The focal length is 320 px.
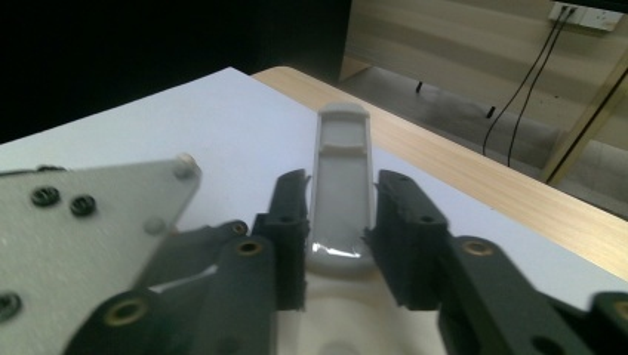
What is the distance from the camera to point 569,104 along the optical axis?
3.650 ft

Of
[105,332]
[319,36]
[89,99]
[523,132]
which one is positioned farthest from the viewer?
[523,132]

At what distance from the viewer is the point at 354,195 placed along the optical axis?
16.1 cm

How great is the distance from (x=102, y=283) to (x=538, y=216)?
0.355 metres

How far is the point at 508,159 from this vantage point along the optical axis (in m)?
1.400

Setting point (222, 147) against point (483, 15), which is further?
point (483, 15)

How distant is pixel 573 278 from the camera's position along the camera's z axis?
0.231 metres

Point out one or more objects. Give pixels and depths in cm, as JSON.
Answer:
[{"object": "grey handle", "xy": [341, 190], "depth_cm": 16.3}]

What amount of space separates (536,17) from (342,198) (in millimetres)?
1239

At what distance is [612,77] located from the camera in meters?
1.008

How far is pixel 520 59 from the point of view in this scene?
3.663 feet

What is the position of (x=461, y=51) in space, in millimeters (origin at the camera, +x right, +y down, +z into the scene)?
(562, -480, 1218)

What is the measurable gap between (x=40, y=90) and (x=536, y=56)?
1383 millimetres

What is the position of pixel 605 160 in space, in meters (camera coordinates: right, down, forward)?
(1.314, -0.075, 1.441)

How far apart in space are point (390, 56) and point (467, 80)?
1.122ft

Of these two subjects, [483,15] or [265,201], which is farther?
[483,15]

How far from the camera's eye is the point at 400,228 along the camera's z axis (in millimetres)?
83

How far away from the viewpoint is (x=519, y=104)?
1.195 meters
